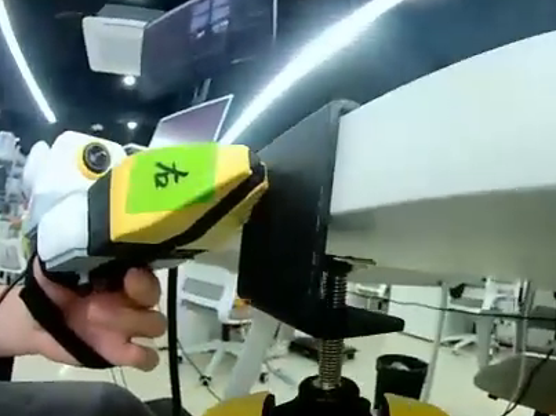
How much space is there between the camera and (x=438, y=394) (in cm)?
104.3

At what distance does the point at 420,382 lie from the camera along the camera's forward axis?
0.873m

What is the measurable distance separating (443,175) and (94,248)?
0.111 meters

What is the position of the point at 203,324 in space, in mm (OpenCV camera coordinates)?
(-453, 653, 1558)

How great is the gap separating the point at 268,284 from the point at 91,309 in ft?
0.388

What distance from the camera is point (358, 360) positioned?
154.6 centimetres

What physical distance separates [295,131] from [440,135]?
0.150 ft

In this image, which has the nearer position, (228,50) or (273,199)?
(273,199)

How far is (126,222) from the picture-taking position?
0.275 feet

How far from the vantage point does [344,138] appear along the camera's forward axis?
0.205 feet

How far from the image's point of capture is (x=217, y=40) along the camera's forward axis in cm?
80.2

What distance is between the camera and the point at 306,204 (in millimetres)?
67

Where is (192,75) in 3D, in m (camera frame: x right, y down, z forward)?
(-0.296, -0.446, 0.869)

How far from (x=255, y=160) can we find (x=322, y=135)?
25 mm

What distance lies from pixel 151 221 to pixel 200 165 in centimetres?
2.2

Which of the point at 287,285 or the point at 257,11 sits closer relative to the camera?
the point at 287,285

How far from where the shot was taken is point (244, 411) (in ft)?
0.258

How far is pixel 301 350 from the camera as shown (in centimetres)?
170.8

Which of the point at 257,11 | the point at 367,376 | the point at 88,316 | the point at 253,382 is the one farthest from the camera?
the point at 367,376

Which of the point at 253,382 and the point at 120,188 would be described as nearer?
the point at 120,188

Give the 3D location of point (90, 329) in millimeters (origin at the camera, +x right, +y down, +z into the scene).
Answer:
(-127, 70, 148)

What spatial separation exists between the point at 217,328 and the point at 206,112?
127.5cm

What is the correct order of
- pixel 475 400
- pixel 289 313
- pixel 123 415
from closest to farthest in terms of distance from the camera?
1. pixel 289 313
2. pixel 123 415
3. pixel 475 400
